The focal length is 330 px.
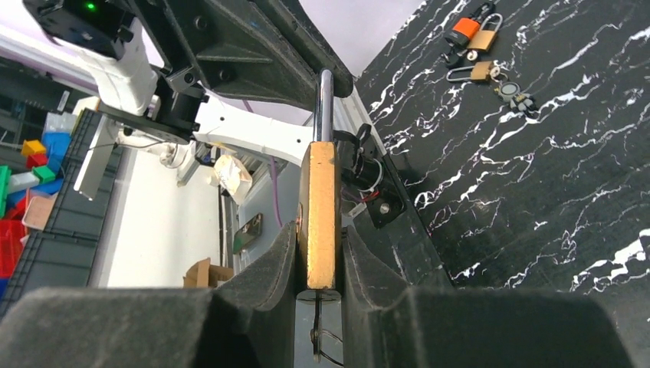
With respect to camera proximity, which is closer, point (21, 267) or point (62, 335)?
point (62, 335)

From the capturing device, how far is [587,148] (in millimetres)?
379

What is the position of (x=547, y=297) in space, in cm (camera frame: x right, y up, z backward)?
(2.3, -1.1, -3.4)

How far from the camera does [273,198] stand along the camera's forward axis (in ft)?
2.966

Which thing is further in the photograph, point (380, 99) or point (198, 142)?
point (198, 142)

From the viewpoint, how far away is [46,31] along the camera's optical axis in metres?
0.266

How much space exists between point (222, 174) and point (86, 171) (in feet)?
1.147

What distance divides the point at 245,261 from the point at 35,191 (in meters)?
2.044

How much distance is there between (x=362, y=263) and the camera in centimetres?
9.6

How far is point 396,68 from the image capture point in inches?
26.64

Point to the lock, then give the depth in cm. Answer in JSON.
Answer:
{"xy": [320, 211], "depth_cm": 10.7}

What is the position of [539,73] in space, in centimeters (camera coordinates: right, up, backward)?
(29.1, 15.4, -44.7)

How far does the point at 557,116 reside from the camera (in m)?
0.413

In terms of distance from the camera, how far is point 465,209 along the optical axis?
471 millimetres

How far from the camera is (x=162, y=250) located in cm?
237.6

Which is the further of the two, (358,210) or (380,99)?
(380,99)

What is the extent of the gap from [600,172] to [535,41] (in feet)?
0.709

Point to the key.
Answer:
(316, 317)

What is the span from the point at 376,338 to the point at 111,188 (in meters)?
2.844
